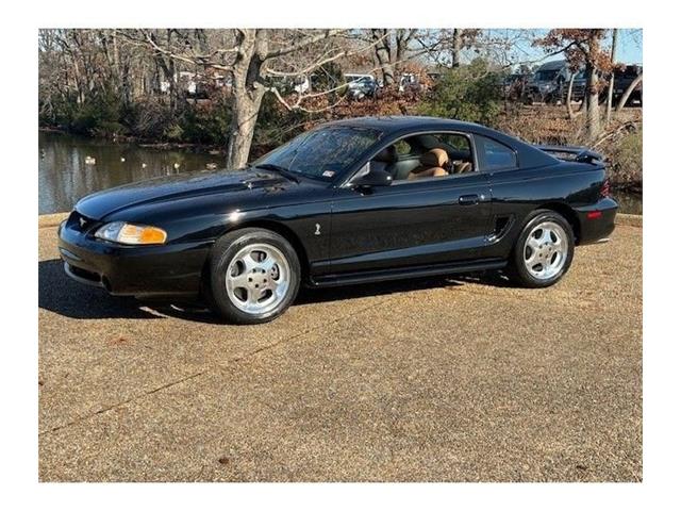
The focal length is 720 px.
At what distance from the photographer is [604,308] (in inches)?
230

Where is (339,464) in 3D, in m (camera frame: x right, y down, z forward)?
(0.00, 0.95, 3.29)

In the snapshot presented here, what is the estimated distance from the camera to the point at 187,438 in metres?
3.49

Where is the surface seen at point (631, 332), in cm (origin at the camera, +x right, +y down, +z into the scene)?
(211, 56, 525)

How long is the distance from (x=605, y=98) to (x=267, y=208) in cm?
2181

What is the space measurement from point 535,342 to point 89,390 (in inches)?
114

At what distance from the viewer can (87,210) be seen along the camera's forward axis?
525 centimetres

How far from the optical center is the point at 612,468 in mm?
3326

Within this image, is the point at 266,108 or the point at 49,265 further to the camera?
the point at 266,108

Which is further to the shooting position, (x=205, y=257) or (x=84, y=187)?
(x=84, y=187)

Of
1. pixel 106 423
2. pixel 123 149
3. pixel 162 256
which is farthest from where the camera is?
pixel 123 149

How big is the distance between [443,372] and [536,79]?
864 inches

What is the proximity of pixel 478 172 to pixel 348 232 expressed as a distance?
1.36 m

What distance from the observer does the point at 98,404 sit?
383 cm

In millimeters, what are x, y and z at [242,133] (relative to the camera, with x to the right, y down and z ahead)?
(-1784, -2209, 13109)

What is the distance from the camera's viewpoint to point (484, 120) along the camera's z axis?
23266 mm

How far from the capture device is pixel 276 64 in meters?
24.6

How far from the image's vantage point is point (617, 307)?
19.3 ft

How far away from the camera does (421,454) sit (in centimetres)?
340

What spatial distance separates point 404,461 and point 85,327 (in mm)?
2696

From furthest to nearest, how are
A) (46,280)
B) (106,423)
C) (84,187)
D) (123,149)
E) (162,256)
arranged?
(123,149)
(84,187)
(46,280)
(162,256)
(106,423)

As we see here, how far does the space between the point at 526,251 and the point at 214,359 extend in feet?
9.99

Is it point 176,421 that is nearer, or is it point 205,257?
point 176,421
